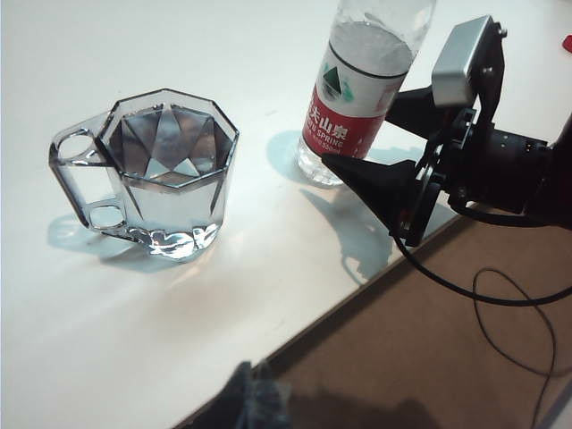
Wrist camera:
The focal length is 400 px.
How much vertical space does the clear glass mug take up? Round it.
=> about 4 inches
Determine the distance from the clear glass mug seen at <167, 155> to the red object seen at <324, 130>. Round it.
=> about 5 inches
